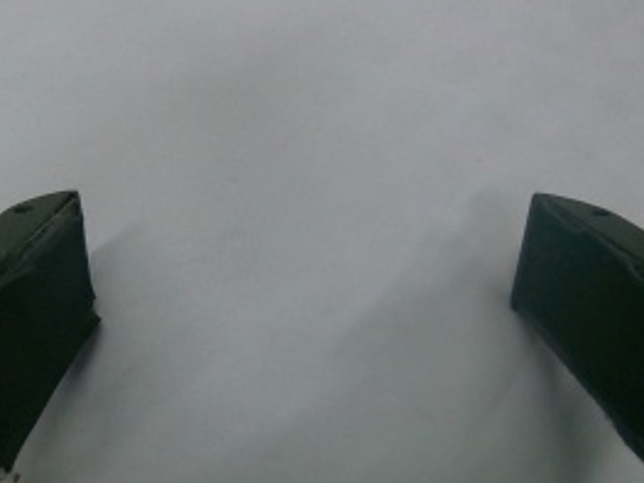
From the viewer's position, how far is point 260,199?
0.364 ft

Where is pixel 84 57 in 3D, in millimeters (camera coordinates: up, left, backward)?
(44, 56, -120)

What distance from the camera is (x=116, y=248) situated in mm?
103

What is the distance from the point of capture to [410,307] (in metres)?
0.106

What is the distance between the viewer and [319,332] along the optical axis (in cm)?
10.1

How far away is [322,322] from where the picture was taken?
0.336 feet

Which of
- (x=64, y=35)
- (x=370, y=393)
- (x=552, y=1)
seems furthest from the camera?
(x=552, y=1)

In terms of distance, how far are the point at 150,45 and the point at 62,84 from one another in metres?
0.023

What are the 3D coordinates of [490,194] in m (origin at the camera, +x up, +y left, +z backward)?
(0.010, -0.036, -0.118)

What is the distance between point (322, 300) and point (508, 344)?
0.118 ft

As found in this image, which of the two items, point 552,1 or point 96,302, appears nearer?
point 96,302

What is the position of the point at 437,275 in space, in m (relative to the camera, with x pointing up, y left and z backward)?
(-0.007, -0.023, -0.109)

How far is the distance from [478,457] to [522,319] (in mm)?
28

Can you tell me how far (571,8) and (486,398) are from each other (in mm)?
105

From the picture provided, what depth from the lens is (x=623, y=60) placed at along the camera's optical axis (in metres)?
0.137

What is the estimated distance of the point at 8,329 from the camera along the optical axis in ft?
0.213

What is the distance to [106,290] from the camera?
0.100m

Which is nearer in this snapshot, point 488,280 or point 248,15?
point 488,280

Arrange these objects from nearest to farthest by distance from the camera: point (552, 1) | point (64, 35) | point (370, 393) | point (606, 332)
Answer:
point (606, 332) → point (370, 393) → point (64, 35) → point (552, 1)

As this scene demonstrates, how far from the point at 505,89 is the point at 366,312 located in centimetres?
6.6

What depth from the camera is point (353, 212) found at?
0.113 m

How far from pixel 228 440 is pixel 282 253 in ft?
0.119

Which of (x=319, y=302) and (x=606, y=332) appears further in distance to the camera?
(x=319, y=302)
